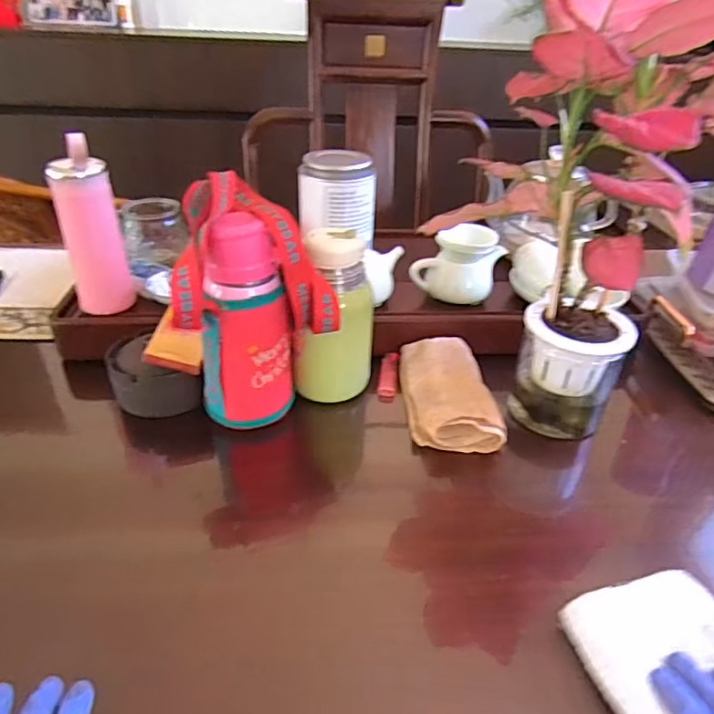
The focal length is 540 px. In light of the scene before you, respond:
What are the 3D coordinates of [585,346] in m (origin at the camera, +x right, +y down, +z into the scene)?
(0.226, -0.010, 0.531)

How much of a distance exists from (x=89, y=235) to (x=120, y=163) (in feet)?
5.415

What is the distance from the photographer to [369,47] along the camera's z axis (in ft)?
3.958

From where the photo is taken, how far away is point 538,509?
65.9cm

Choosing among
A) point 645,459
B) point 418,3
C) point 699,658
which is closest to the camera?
point 699,658

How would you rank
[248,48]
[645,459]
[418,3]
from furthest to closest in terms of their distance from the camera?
[248,48] > [418,3] > [645,459]

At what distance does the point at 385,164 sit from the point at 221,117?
1.080 metres

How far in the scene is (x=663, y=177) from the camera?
1.291ft

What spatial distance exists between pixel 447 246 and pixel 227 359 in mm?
324

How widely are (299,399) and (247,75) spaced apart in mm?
1825

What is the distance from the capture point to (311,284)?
1.663 feet

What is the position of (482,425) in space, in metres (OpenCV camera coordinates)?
(0.126, 0.069, 0.539)

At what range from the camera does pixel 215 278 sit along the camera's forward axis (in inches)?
19.72

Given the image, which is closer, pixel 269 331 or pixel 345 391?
pixel 269 331

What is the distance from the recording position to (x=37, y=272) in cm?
80.7

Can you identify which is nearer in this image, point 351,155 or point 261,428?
point 261,428

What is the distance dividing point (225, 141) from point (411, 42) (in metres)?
1.145

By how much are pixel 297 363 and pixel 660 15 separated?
1.406ft

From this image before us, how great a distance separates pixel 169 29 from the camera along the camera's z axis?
2.010 meters

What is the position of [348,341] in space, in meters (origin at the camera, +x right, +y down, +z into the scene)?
(-0.009, -0.016, 0.587)

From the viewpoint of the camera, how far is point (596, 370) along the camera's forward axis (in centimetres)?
54.6

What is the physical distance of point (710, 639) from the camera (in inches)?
15.12

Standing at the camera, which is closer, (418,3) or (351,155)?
(351,155)
